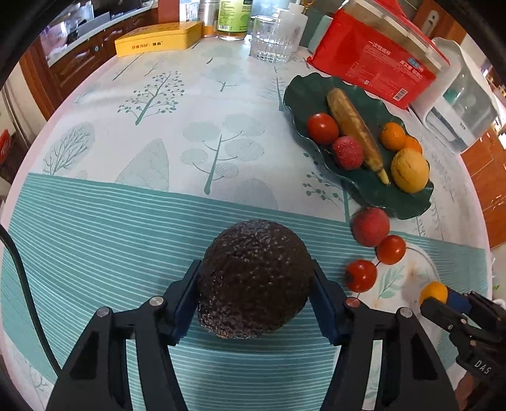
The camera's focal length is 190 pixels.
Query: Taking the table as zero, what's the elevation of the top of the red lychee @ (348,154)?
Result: Its top is 0.036 meters up.
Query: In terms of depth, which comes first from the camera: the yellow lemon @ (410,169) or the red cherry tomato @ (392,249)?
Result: Going with the red cherry tomato.
